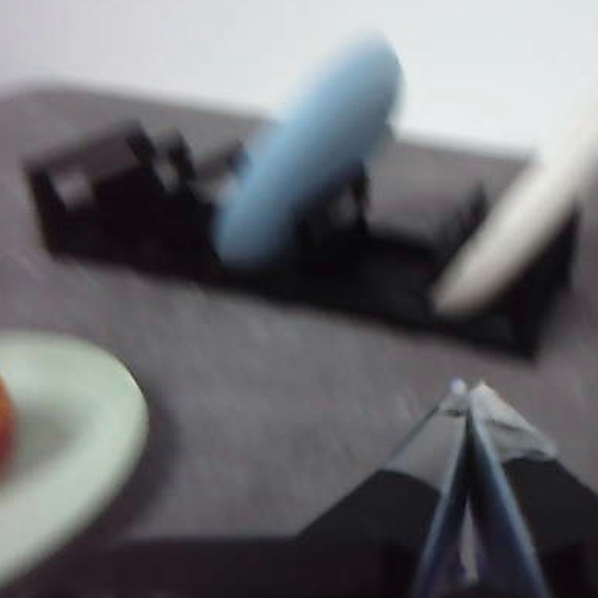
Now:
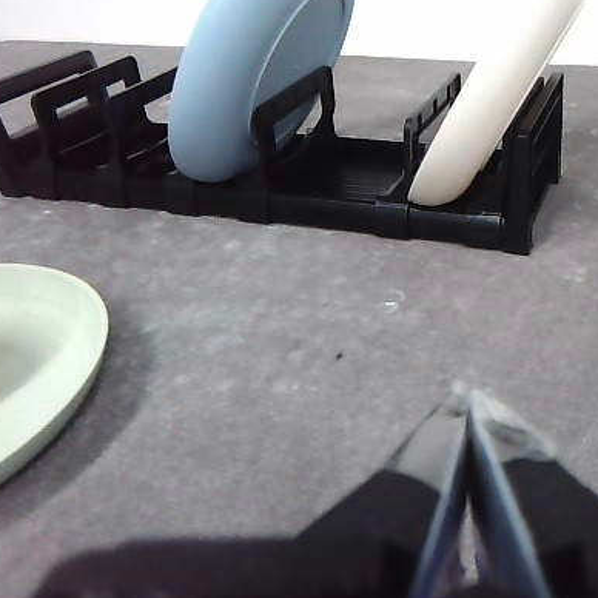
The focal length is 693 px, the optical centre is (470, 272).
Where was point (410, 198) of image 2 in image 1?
[427, 299]
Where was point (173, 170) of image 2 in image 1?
[212, 251]
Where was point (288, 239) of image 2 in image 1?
[312, 329]
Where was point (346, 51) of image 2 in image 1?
hidden
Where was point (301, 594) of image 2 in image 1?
on the gripper
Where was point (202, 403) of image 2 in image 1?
[223, 490]
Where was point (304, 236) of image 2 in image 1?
[325, 325]
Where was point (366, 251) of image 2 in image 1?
[382, 345]
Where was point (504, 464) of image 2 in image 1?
on the gripper
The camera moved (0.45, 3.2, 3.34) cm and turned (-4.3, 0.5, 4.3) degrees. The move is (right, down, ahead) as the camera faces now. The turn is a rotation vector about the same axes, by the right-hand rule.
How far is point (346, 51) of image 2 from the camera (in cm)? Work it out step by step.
Same point in image 1: hidden, so can't triangulate
Estimated depth: about 82.3 cm
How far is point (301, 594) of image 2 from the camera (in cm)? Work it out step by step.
Same point in image 1: it moves with the camera, so can't triangulate
Estimated depth: about 5.3 cm
